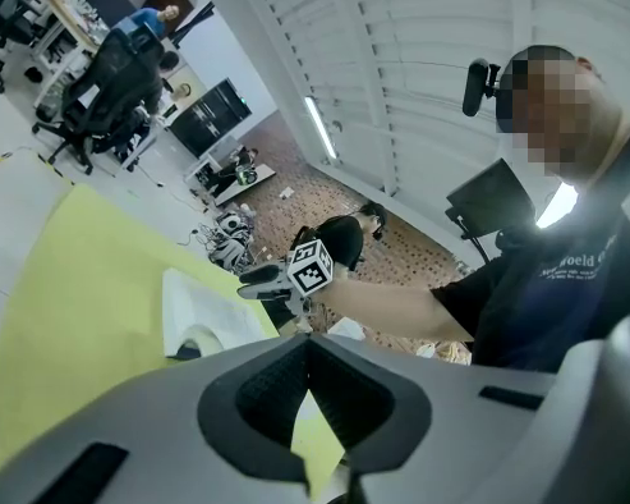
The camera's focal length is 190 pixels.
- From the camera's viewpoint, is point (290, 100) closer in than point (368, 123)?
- No
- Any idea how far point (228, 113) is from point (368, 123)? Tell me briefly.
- Straight line: 20.7 feet.
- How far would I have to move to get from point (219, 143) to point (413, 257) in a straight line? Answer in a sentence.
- I'd say 25.4 feet.
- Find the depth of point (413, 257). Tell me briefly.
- About 8.7 feet.
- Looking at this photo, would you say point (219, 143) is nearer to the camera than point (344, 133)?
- No
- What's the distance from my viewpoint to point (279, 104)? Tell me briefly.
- Approximately 10.4 feet.
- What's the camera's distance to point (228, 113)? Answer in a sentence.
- It's roughly 19.3 feet from the lens.
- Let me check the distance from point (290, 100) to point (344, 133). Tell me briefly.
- Around 4.2 feet.
